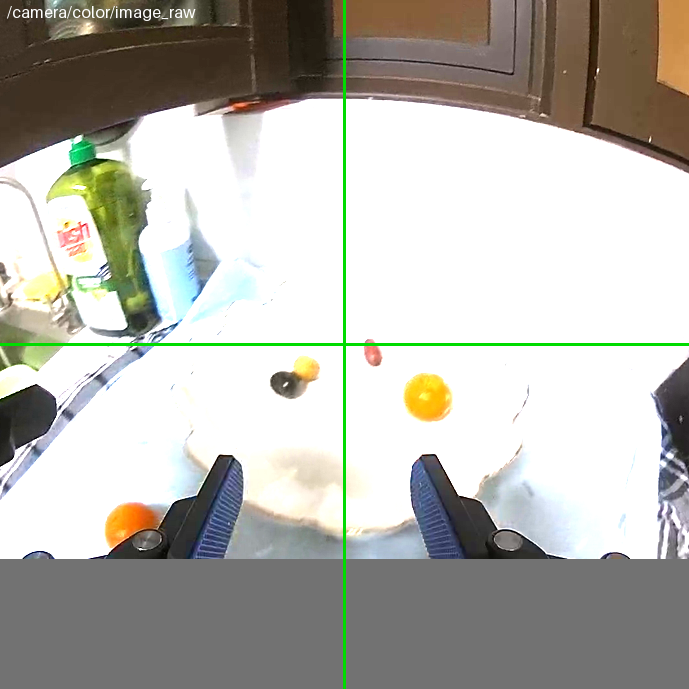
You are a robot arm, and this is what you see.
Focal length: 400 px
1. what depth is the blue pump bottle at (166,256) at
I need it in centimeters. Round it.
42
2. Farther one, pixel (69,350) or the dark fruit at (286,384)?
pixel (69,350)
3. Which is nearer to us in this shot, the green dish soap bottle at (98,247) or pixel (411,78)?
green dish soap bottle at (98,247)
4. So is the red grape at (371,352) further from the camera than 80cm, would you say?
no
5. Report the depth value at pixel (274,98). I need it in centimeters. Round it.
42
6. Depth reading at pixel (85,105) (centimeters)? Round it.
21
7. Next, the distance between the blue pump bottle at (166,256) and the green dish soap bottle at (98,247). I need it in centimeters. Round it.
8
